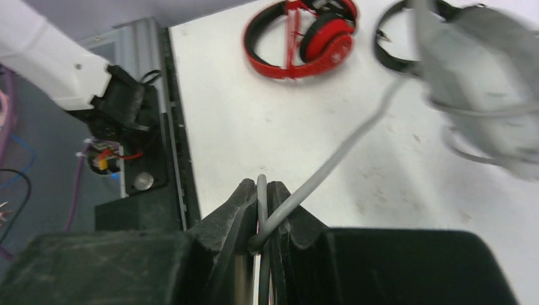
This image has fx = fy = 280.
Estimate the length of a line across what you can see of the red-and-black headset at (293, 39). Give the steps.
Actual size ≈ 18.8 cm
Edge pixels: (243, 39), (352, 39)
Apparent size = 352 - 243 = 109 px
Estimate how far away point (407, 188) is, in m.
0.39
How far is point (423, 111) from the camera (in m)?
0.43
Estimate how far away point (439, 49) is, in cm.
18.2
